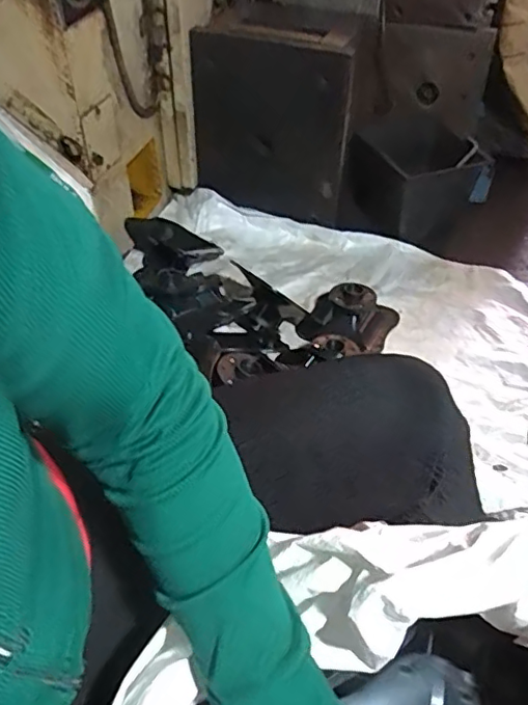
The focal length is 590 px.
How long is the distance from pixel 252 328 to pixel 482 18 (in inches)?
39.56

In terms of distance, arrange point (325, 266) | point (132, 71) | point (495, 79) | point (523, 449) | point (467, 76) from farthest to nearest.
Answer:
1. point (495, 79)
2. point (467, 76)
3. point (325, 266)
4. point (132, 71)
5. point (523, 449)

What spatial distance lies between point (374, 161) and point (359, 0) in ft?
1.181

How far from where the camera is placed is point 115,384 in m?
0.315

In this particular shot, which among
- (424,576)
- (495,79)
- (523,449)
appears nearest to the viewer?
(424,576)

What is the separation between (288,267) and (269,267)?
0.047 m

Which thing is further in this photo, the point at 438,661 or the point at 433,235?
the point at 433,235

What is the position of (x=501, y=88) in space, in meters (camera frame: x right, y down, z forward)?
(0.741, -0.818, 1.844)

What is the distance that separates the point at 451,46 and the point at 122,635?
161.5cm

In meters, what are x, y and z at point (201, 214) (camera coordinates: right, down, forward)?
(-0.156, -0.348, 1.529)

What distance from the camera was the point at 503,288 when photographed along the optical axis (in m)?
1.354

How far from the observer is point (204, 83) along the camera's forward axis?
1.363m

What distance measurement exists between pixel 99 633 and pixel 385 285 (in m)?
1.066

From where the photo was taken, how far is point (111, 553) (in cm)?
43.9

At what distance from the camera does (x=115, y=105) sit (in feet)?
3.916

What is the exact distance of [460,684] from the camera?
0.451 meters

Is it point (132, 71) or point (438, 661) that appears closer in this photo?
point (438, 661)

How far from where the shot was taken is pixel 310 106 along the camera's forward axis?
4.330 ft

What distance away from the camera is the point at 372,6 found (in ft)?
4.565

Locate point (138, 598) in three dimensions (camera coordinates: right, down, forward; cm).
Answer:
(-9.4, 18.4, 43.9)

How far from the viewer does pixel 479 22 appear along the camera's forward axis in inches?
58.25

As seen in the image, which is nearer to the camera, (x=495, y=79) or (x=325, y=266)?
(x=325, y=266)

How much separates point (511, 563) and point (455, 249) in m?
1.207
